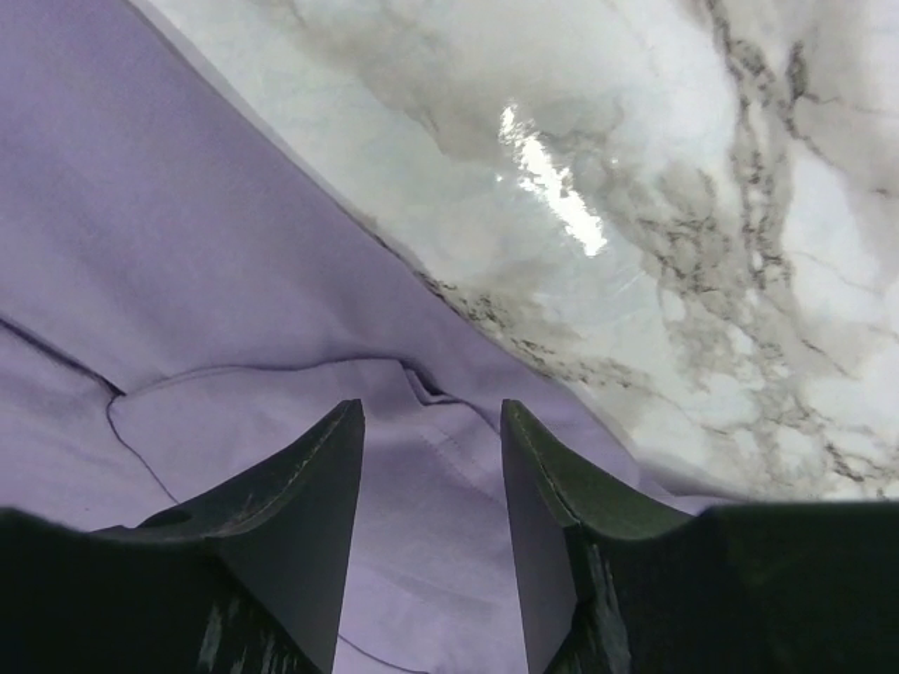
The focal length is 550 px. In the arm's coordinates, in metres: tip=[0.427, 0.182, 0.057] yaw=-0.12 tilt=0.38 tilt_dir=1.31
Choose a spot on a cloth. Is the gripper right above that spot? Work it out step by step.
Cloth: at (194, 302)
Where the gripper would land: (428, 349)
Offset right in the image ≈ -0.071 m
Offset up in the image ≈ 0.020 m
Image right, in the arm's axes = (cos(yaw), sin(yaw)) = (cos(-0.12), sin(-0.12)) = (0.993, -0.120)
Image up, in the arm's axes = (-sin(yaw), cos(yaw)) = (0.120, 0.993)
Move = offset right × image right + offset up × image up = -0.071 × (0.993, -0.120) + 0.020 × (0.120, 0.993) = (-0.068, 0.028) m
New position = tip + move = (0.427, 0.182) + (-0.068, 0.028) = (0.359, 0.210) m
Distance to move = √((-0.068)² + 0.028²) = 0.074 m
Lined up (within 0.02 m)? 0.074 ≥ 0.02, so no
